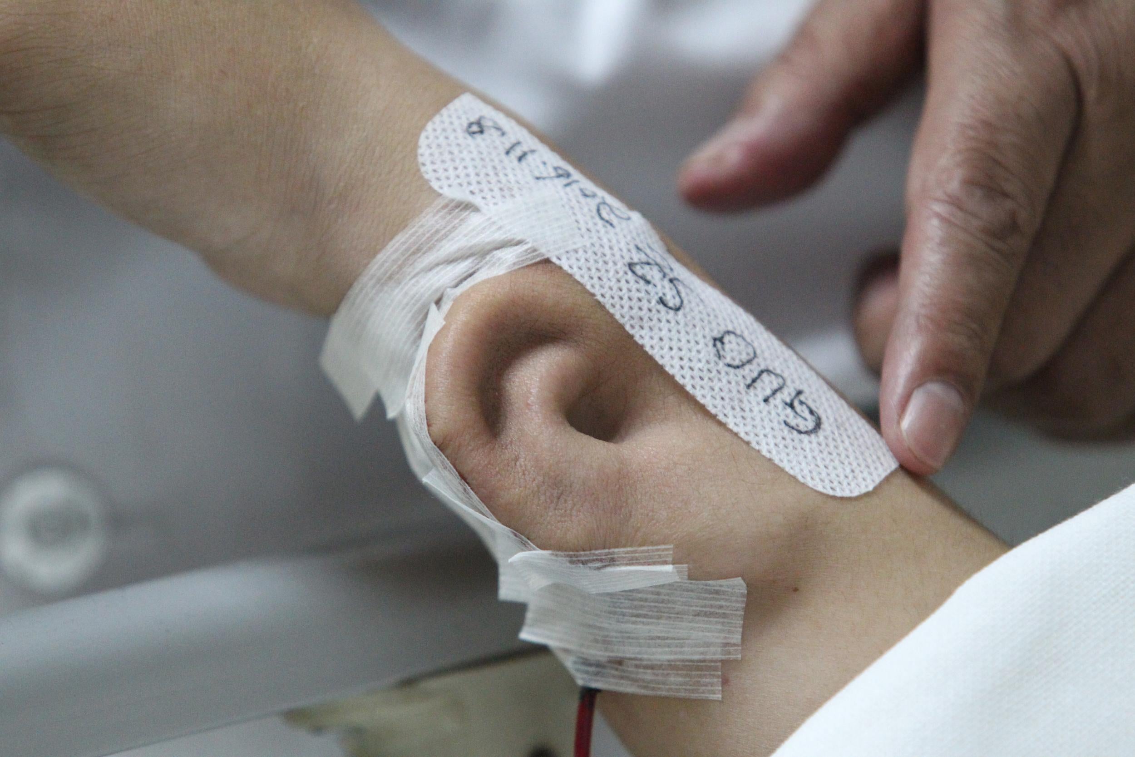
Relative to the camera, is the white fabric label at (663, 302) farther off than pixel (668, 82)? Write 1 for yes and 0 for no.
0

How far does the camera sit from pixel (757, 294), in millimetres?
348 mm

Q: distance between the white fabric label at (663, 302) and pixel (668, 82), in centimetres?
13.0 cm

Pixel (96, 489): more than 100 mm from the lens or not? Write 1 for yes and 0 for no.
1

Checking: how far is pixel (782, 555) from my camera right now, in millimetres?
229 mm

